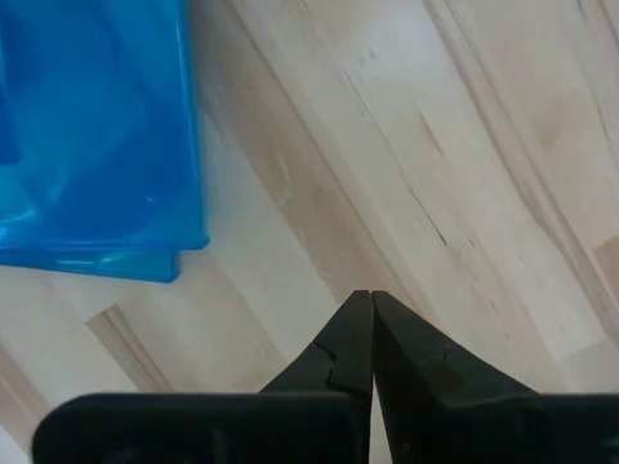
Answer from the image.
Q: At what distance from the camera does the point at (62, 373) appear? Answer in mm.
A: 254 mm
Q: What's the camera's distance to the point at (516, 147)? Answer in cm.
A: 20.4 cm
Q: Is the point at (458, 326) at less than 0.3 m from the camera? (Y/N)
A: Y
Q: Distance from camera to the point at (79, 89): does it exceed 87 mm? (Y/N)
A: Y
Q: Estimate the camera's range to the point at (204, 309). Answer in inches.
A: 9.3 in
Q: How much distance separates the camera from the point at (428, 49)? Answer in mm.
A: 198 mm
